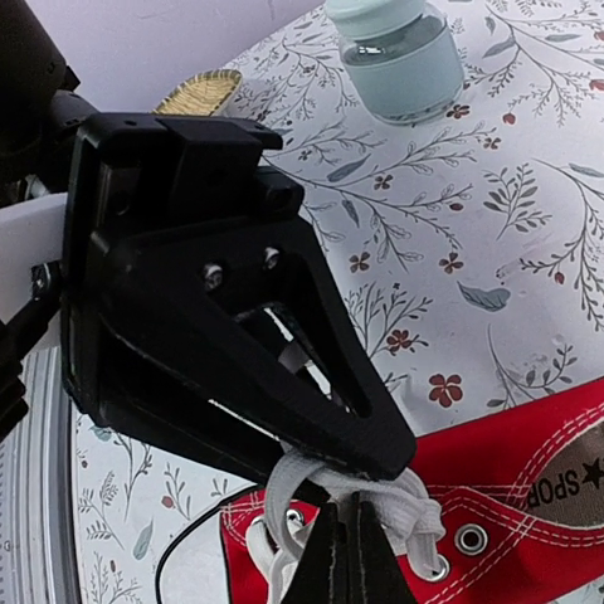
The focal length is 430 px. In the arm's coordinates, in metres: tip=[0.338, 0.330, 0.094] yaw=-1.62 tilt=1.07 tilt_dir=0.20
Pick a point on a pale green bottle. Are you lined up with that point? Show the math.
Pale green bottle: pixel (397, 50)
Where the gripper would land if it went straight down: (433, 526)
Error right in the image: about 0.031 m, after correcting for the viewing angle (in raw pixels, the point is left of the landing spot)
Error up in the image: about 0.253 m
Image right, in the arm's axes = (cos(yaw), sin(yaw)) = (cos(-1.62), sin(-1.62)) = (-0.049, -0.999)
Image up, in the arm's axes = (-sin(yaw), cos(yaw)) = (0.999, -0.049)
Move = error right * image right + error up * image up = 0.031 * (-0.049, -0.999) + 0.253 * (0.999, -0.049) = (0.251, -0.043) m
New position = tip + move = (0.338, 0.330) + (0.251, -0.043) = (0.589, 0.287) m
Distance to move = sqrt(0.251^2 + (-0.043)^2) = 0.255 m
Lined up (within 0.02 m)? 0.255 >= 0.02, so no
